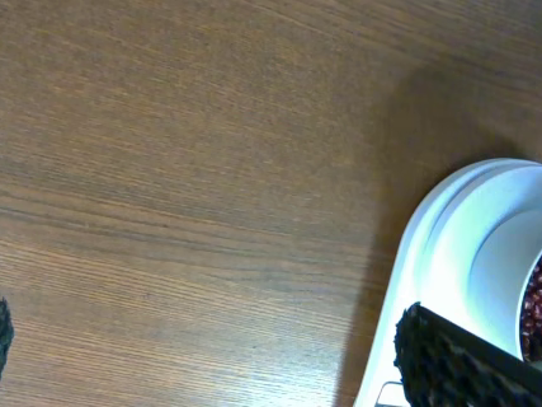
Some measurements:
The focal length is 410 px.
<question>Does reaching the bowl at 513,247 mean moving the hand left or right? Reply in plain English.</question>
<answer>Compared with the jaws, the bowl at 513,247 is off to the right.</answer>
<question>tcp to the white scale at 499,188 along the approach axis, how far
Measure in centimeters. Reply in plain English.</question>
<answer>The forward offset of the white scale at 499,188 from the gripper's fingertips along the tool axis is 15.4 cm.</answer>
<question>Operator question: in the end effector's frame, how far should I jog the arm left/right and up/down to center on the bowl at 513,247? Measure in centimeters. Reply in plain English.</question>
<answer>To line the gripper up with the bowl at 513,247 in its own frame, it should move 17.0 cm to the right and 6.4 cm down.</answer>
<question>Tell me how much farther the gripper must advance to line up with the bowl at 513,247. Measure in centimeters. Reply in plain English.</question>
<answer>Depth-wise, along the approach, the bowl at 513,247 lies in front of the fingers by 11.9 cm.</answer>
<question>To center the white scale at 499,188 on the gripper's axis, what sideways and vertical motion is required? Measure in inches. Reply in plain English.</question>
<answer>To line the gripper up with the white scale at 499,188 in its own frame, it should move 7.0 in to the right and 1.8 in down.</answer>
